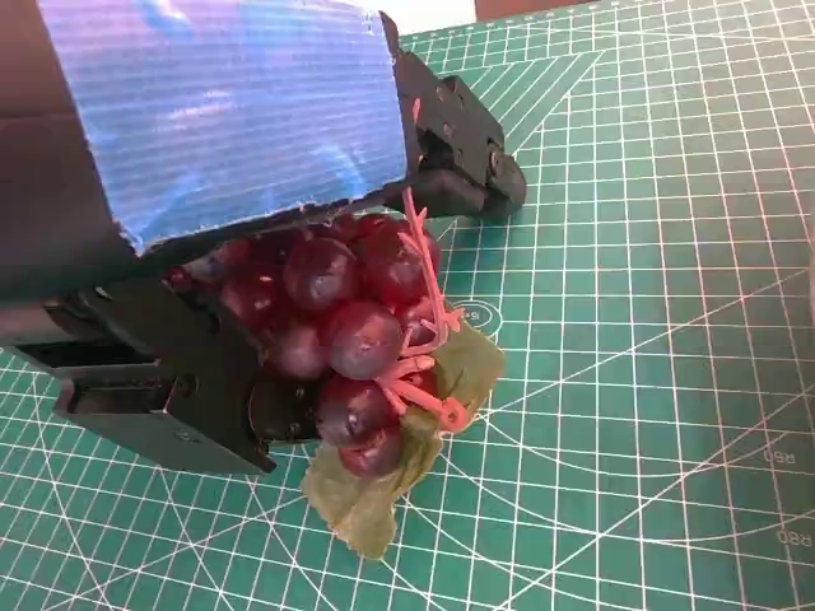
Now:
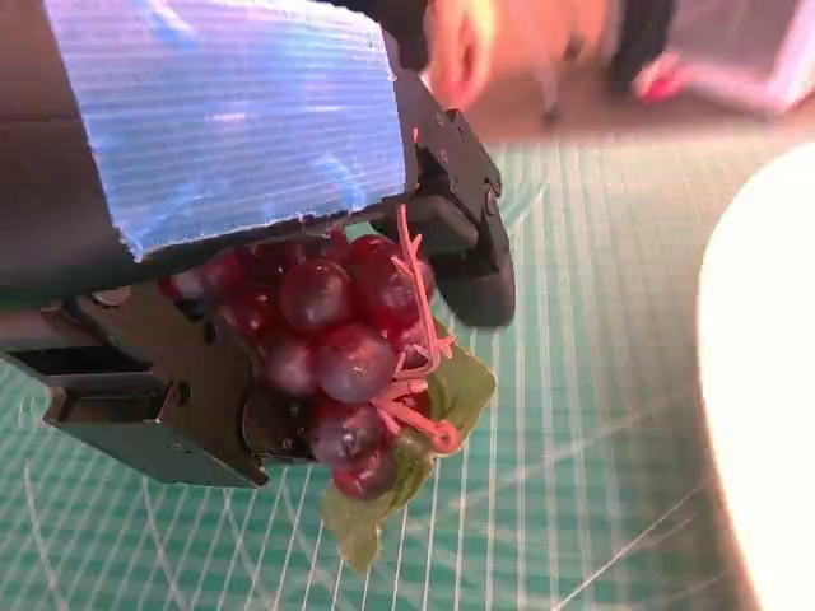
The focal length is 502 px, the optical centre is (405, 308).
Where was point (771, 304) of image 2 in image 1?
out of view
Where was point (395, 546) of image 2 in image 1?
hidden
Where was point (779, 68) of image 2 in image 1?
out of view
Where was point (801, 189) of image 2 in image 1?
out of view
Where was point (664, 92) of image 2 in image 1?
out of view
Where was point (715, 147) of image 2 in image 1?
out of view
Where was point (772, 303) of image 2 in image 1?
out of view
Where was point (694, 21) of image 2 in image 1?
out of view
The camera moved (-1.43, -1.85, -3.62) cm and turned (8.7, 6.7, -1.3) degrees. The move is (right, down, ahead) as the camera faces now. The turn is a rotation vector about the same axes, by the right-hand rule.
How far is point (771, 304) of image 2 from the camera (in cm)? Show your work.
Same point in image 1: out of view, so can't triangulate
Depth ≈ 18.1 cm
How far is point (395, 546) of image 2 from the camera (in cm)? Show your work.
Same point in image 1: hidden, so can't triangulate
Depth ≈ 16.7 cm
